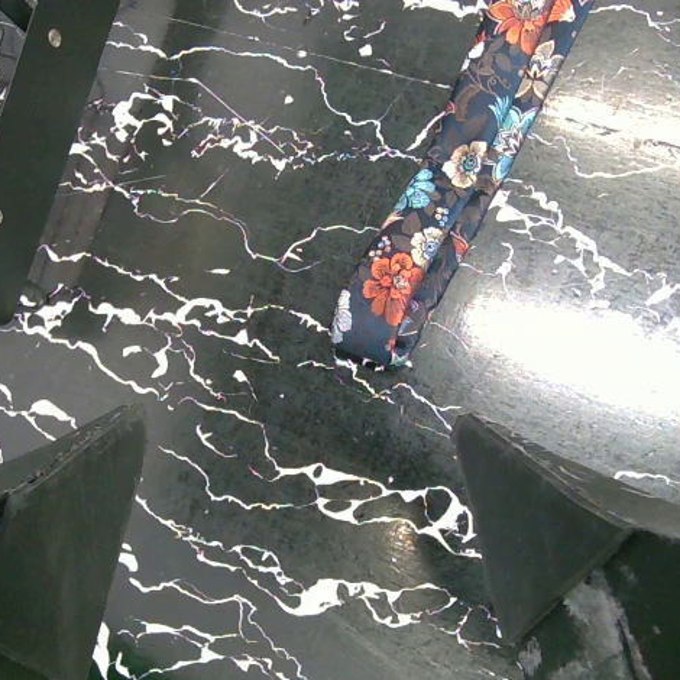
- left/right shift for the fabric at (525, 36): 4.2 inches right
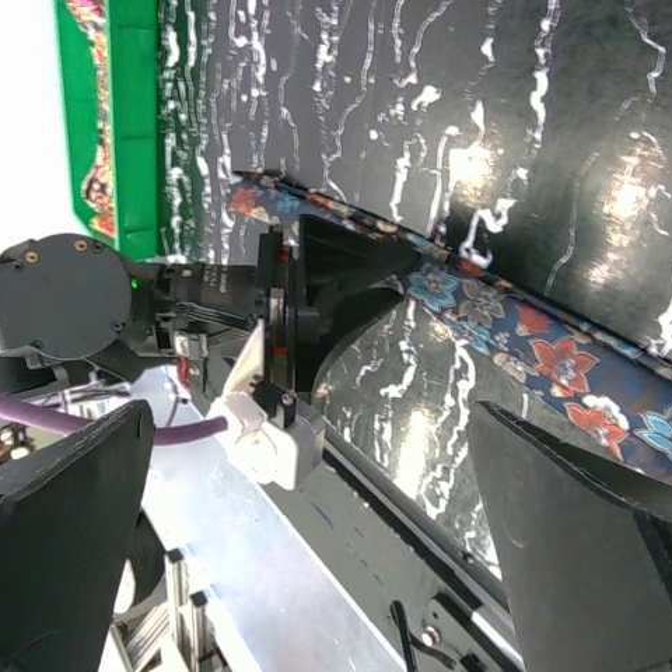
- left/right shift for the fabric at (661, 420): 6.4 inches right
